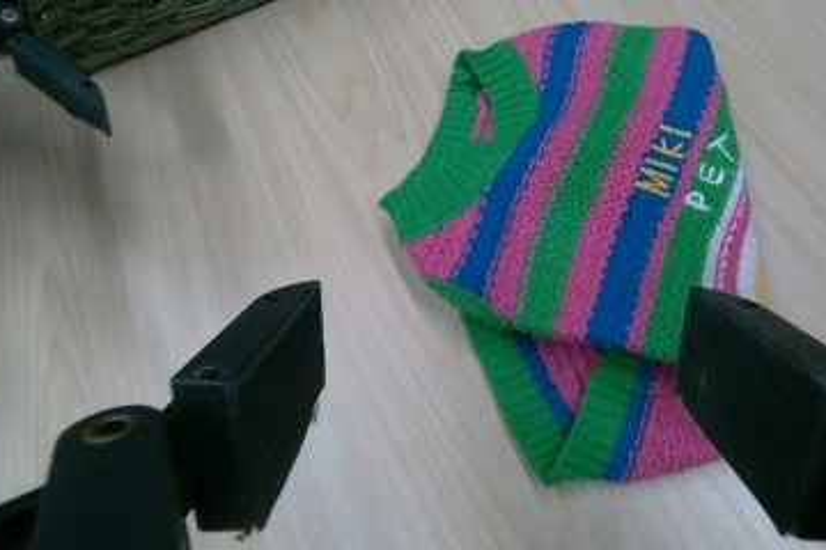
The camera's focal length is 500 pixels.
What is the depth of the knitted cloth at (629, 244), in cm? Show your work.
Actual span ≈ 12.7 cm
Edges: (430, 285), (748, 221)
Span in pixels = √((748 − 430)² + (285 − 221)²) = 324 px
Distance from the camera = focal length × actual span / span in pixels = 500 × 12.7 / 324 = 19.6 cm
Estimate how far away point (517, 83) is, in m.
0.24
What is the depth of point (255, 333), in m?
0.08
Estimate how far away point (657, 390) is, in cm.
18.5
